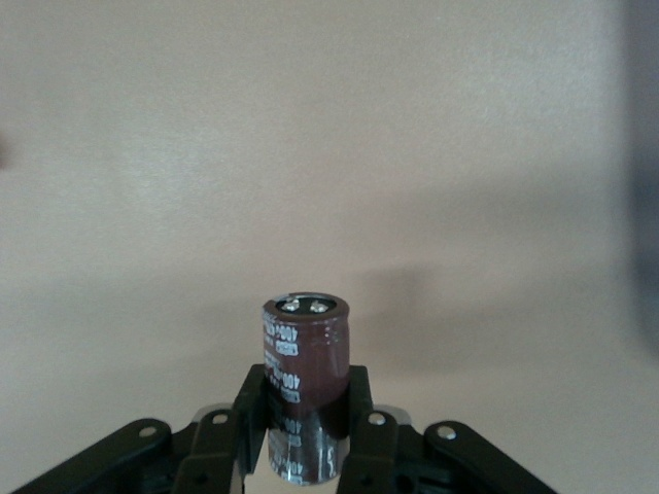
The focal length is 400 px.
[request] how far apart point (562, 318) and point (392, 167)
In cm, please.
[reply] About 12.8 cm apart.
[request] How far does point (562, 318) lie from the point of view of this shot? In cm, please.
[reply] It's 22.3 cm away.
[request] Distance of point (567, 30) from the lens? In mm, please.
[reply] Roughly 199 mm from the viewpoint.
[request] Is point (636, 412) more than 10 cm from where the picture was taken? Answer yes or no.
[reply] yes
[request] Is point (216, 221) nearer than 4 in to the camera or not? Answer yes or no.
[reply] no
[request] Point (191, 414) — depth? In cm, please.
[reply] I'd estimate 24.7 cm.
